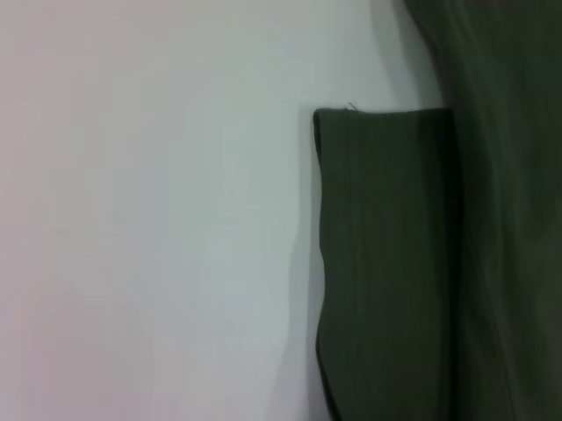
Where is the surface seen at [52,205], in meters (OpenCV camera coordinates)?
(-0.078, -0.003, 0.188)

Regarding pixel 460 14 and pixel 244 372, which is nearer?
pixel 244 372

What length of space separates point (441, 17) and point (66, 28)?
0.563 feet

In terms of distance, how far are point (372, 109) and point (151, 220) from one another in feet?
0.370

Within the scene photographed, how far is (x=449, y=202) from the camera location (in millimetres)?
246

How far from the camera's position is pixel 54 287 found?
18.1 cm

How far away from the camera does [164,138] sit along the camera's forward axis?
0.681 feet

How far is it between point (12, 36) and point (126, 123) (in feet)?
0.168

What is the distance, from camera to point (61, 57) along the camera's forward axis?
203 millimetres

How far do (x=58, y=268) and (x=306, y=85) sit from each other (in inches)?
4.96

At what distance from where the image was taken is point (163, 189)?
20.2cm

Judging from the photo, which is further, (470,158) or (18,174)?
(470,158)

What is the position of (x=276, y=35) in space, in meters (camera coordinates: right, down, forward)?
(0.001, -0.078, 0.236)

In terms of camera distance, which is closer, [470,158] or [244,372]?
[244,372]

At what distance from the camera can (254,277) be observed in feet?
0.672

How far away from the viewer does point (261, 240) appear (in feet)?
0.688

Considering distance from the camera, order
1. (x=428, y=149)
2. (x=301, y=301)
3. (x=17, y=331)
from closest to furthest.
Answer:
(x=17, y=331), (x=301, y=301), (x=428, y=149)

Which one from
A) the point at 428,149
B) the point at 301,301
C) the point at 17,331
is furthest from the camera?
the point at 428,149

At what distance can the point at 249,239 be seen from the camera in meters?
0.208

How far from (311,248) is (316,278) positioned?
0.040 feet

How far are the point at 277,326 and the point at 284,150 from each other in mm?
72

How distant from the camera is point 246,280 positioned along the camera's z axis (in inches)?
8.02

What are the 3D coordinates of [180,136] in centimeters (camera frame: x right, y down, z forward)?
(-3.7, -3.0, 20.9)
